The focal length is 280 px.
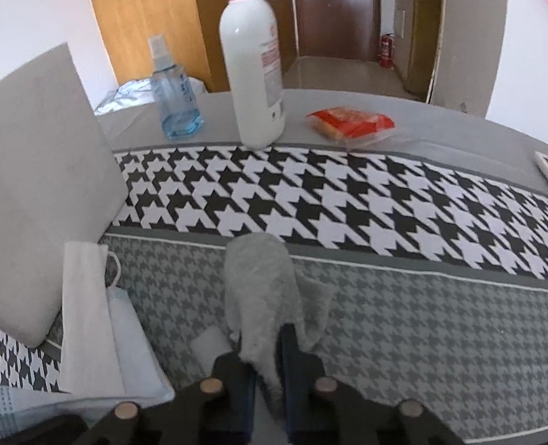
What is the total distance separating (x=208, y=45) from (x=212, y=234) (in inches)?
51.22

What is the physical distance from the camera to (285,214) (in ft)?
0.67

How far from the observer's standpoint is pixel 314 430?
59 mm

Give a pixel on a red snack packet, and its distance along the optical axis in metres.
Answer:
(349, 124), 0.250 metres

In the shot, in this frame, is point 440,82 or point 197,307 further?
point 440,82

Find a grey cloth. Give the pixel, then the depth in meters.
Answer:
[262,295], 0.104 meters

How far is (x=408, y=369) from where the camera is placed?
12.1 cm

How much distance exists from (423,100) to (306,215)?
254.8 centimetres

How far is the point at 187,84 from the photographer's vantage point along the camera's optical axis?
0.911ft

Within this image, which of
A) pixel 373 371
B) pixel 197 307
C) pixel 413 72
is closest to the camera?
pixel 373 371

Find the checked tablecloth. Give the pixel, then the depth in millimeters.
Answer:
[358,204], 205 millimeters

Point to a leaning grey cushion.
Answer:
(7,204)

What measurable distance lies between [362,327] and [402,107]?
0.31m

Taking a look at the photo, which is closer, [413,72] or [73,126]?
[73,126]

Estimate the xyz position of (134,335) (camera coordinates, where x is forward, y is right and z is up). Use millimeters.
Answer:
(124, -73, -57)

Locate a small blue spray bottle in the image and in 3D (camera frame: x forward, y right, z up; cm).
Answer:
(173,95), at (27.2, -10.8, 14.3)

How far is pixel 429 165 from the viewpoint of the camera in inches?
9.30

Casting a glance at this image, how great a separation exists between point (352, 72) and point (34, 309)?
3208 millimetres

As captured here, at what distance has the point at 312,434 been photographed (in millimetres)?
59

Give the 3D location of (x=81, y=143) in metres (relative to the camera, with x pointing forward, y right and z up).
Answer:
(0.173, -0.147, 0.067)

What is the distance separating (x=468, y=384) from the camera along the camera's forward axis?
10.7cm

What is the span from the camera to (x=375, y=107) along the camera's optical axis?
0.32m

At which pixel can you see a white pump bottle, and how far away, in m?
(253, 58), 0.202 m
